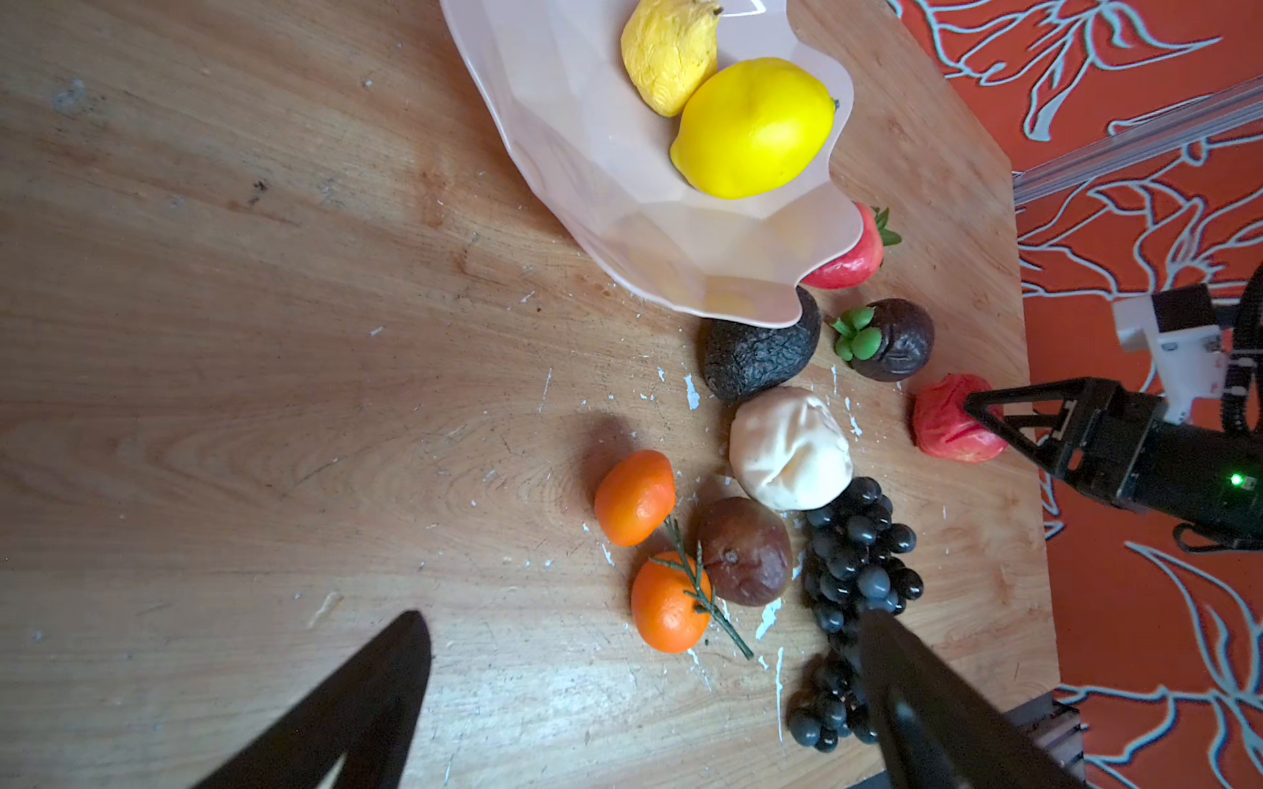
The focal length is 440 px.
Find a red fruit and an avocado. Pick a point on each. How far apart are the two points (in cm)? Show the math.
Red fruit: at (839, 277), depth ≈ 32.5 cm
Avocado: at (752, 357), depth ≈ 24.5 cm
Gap in the image plane ≈ 10.3 cm
Depth gap = 32.5 - 24.5 = 8.0 cm
Straight-line distance = √(gap in the image plane² + depth gap²) = √(10.3² + 8.0²) = 13.0 cm
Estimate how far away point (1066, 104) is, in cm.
60.4
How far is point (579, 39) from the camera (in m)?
0.239
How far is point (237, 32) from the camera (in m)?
0.163
